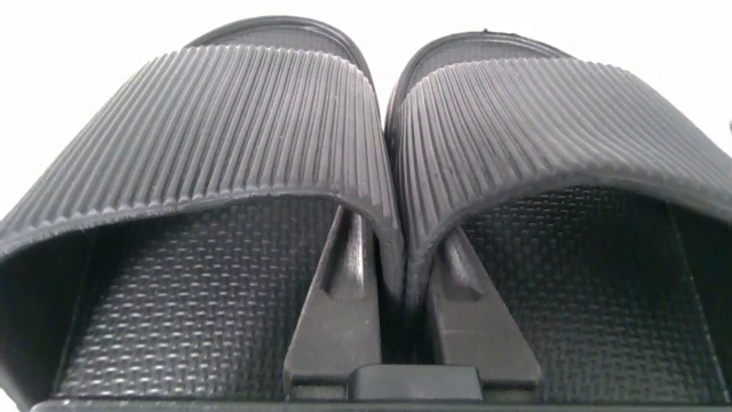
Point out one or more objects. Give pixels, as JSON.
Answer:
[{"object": "black slippers", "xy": [229, 136]}]

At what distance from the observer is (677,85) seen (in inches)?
10.07

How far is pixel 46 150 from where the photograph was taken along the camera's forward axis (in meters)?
0.264

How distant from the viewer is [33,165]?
0.833ft

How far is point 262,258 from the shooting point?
0.099 metres
